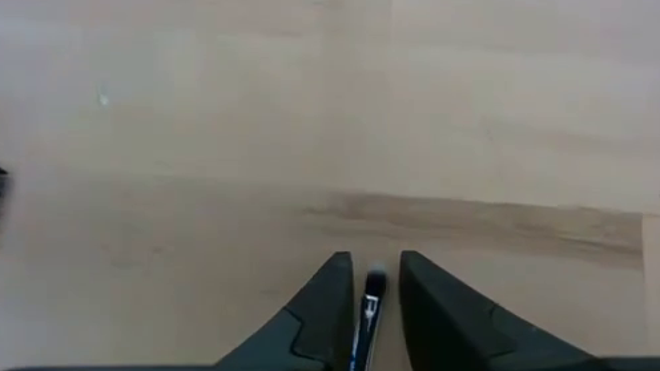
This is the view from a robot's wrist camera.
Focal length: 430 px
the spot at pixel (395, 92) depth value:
11.3 cm
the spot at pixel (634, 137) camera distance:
11.0 cm
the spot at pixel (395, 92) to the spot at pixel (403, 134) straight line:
1.2 cm
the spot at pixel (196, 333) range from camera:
10.2 cm
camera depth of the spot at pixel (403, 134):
11.0 cm
